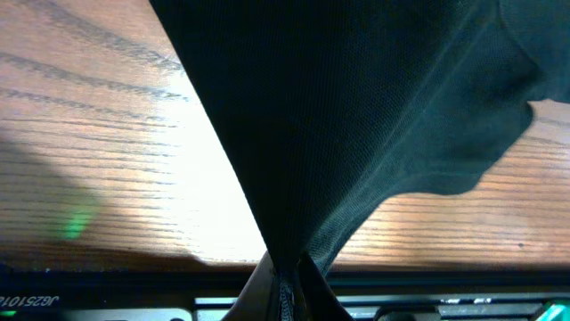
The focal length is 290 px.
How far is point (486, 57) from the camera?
0.455ft

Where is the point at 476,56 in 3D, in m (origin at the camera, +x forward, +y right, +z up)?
(0.139, 0.091, 0.050)

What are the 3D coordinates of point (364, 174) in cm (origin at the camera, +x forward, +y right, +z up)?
(15.6, 4.1, -0.7)

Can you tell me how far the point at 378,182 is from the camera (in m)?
0.164

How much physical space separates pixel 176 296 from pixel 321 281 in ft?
0.452

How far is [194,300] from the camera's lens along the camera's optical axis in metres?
0.179

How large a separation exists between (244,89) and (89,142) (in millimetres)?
81

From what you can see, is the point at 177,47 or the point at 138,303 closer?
the point at 177,47

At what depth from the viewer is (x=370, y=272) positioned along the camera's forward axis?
211 mm

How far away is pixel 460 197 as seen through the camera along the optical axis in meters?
0.180

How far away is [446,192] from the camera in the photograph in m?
0.176

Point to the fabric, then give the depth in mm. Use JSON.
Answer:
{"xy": [357, 116], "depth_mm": 144}

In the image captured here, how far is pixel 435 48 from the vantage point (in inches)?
5.12

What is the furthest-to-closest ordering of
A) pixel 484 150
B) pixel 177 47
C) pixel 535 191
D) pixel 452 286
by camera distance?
pixel 452 286
pixel 535 191
pixel 484 150
pixel 177 47

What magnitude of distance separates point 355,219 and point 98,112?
15.0 cm

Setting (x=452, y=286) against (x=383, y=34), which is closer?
(x=383, y=34)

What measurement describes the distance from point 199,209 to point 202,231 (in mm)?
17

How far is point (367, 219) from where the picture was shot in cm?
18.4
